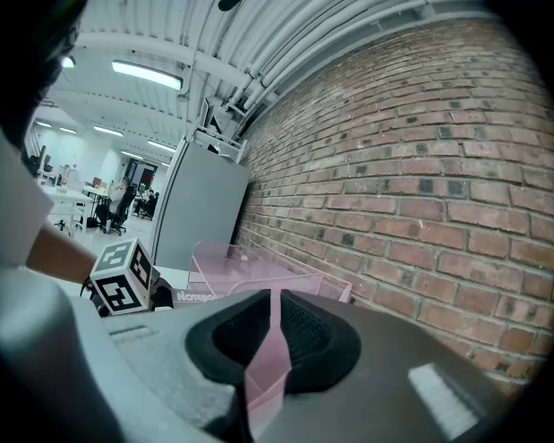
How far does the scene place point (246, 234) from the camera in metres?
0.939

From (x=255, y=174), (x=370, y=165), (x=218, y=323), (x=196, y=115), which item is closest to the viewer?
(x=218, y=323)

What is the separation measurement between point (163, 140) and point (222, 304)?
5.656 m

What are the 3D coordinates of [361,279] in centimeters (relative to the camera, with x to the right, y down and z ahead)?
(23.2, 15.9, 32.2)

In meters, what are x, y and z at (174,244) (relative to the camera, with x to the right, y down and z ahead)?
(-0.664, 0.150, 0.751)

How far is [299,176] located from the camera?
643 mm

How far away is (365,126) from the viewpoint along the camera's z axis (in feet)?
1.325

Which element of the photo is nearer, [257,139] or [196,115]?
[257,139]

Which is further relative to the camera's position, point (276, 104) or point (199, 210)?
point (276, 104)

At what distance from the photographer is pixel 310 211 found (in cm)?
53.6

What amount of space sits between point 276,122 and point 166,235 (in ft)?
4.205

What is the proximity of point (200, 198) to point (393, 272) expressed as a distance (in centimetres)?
100.7

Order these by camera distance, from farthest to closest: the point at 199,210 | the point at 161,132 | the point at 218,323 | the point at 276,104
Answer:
the point at 161,132
the point at 276,104
the point at 199,210
the point at 218,323

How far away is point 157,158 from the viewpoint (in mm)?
4033

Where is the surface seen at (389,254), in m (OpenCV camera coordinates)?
(0.287, 0.083, 0.283)

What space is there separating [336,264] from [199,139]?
1.733 m

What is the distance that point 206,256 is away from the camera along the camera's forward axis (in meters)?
0.351

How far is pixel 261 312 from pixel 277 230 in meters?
0.589

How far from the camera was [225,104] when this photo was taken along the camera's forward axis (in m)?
1.645

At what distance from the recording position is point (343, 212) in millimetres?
423

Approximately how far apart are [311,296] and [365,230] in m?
0.346

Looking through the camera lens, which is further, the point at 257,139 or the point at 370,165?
the point at 257,139

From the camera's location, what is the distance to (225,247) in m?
0.395
